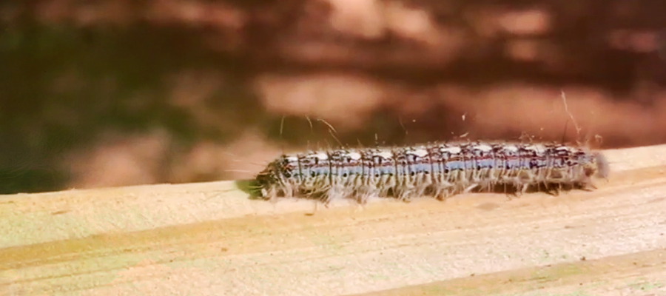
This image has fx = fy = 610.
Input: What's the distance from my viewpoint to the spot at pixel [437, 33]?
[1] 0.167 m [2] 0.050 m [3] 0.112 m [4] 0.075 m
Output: [4]
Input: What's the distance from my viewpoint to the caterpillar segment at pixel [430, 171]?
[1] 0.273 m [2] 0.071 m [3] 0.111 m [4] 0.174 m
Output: [2]
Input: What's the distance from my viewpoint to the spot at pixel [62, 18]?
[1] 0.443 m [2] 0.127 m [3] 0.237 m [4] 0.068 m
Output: [4]
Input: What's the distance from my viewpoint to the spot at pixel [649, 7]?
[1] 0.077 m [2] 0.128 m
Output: [1]
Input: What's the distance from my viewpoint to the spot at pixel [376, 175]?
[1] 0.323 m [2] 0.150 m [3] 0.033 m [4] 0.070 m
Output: [4]
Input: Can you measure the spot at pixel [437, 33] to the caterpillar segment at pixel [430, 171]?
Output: 0.017 m.
